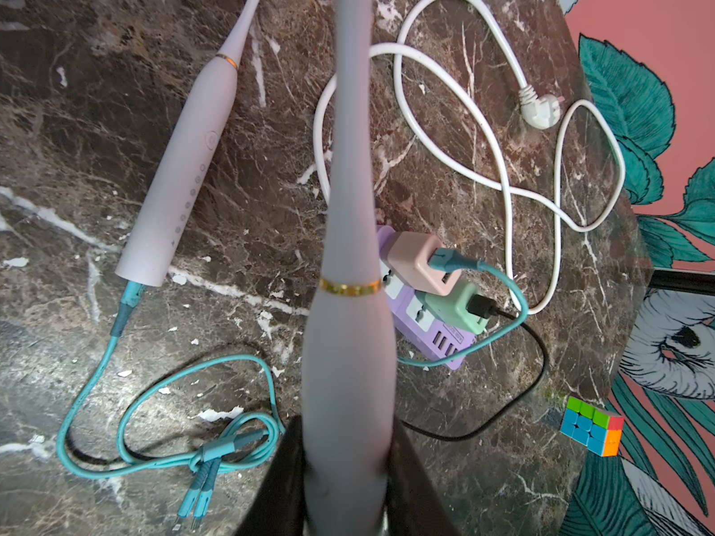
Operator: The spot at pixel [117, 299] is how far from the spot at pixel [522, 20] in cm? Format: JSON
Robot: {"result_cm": 47.1}
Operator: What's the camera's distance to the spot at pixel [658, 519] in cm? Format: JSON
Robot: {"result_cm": 52.7}
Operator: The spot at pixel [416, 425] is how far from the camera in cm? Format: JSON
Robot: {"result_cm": 32.2}
